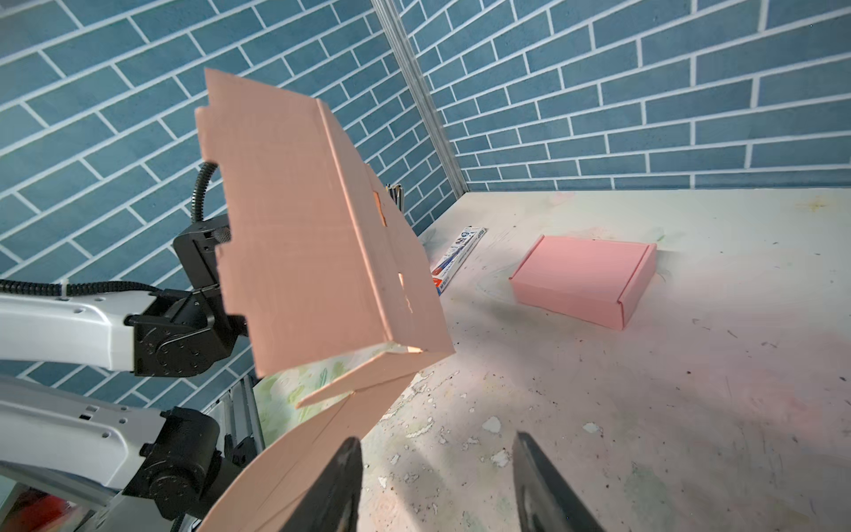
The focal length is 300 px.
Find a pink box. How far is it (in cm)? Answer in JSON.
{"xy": [586, 279], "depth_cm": 37.7}
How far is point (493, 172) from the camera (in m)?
0.813
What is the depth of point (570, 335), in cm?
38.2
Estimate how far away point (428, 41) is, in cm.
69.8
